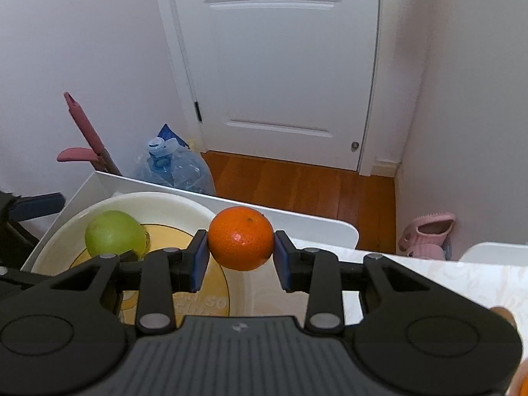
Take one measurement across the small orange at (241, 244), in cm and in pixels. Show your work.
Actual span ≈ 3.2 cm
Edge pixels: (241, 206), (241, 271)
Apparent span = 271 - 206 = 65 px
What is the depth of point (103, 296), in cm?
6.6
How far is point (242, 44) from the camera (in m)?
1.032
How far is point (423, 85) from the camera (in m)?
0.855
